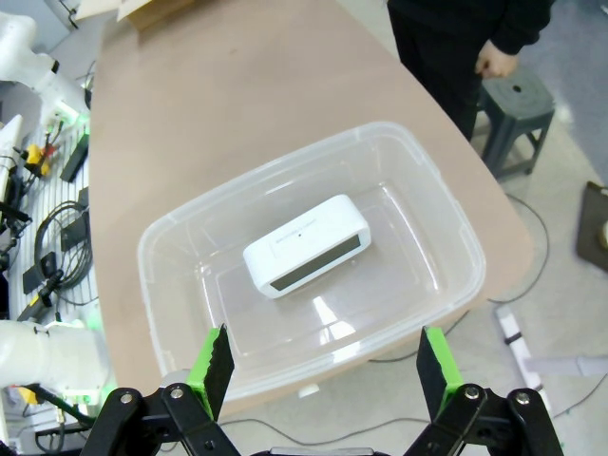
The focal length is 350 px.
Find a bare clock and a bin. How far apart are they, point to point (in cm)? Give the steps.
Bare clock: at (306, 245), depth ~ 35.2 cm
Bin: at (172, 247), depth ~ 39.8 cm
Difference in the image plane ~ 16.2 cm
Depth difference = 39.8 - 35.2 = 4.6 cm
Distance = sqrt(difference in the image plane**2 + depth difference**2) = sqrt(16.2**2 + 4.6**2) = 16.8 cm
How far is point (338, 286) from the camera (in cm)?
40.3
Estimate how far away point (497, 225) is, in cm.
38.5
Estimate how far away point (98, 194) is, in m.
0.551
